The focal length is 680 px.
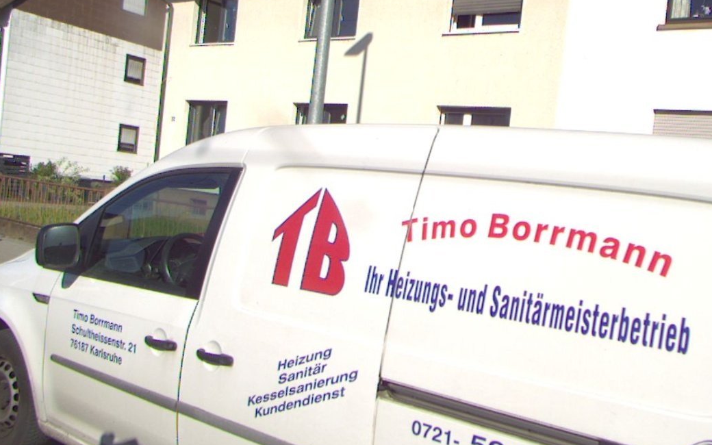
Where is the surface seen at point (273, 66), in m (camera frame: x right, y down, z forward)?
(-1.92, -3.58, 16.55)

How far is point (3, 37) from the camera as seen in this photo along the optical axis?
25.1m

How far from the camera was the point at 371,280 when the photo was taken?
7.35 ft

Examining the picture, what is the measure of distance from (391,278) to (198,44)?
17708 mm

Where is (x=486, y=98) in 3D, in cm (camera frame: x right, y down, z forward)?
(253, -229, 1281)

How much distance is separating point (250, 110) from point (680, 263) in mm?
15881

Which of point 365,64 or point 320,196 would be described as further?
point 365,64

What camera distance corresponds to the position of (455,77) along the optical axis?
1328 cm

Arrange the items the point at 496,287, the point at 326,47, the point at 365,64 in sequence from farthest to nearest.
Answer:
the point at 365,64, the point at 326,47, the point at 496,287

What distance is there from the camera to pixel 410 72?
14.0m

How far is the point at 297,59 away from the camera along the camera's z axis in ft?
52.7

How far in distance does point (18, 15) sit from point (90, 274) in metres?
25.1

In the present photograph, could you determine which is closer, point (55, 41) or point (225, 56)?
point (225, 56)

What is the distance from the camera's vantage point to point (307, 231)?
2452 mm

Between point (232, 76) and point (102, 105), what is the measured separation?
1218cm

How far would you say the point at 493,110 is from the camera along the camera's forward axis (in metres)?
12.9

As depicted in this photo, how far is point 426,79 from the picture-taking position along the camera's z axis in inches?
540

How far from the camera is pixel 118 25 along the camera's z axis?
27.7 m

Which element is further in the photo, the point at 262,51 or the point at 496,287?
the point at 262,51

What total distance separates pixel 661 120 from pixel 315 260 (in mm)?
10147

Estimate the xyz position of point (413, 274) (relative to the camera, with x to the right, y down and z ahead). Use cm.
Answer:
(19, 16, 216)

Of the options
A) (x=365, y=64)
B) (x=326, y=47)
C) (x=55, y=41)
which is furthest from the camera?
(x=55, y=41)

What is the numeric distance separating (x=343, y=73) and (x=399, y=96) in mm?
1661
